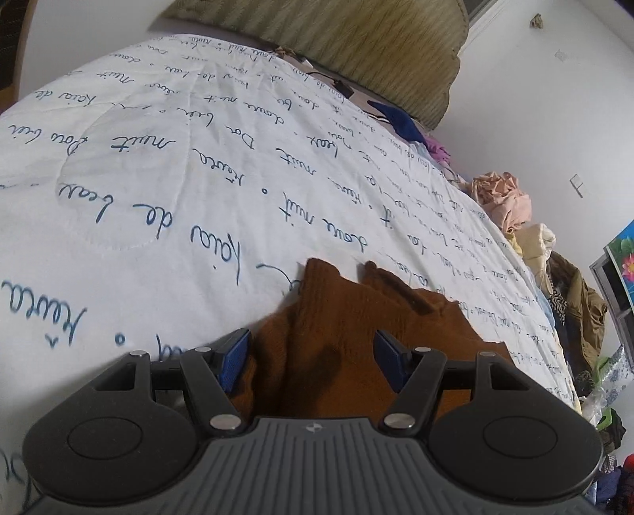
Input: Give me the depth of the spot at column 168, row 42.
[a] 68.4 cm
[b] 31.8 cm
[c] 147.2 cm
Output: b
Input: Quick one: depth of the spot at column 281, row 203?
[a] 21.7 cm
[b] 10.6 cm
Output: a
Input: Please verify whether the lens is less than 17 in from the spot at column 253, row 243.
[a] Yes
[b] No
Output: a
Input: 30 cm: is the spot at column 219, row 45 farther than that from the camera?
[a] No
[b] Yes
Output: b
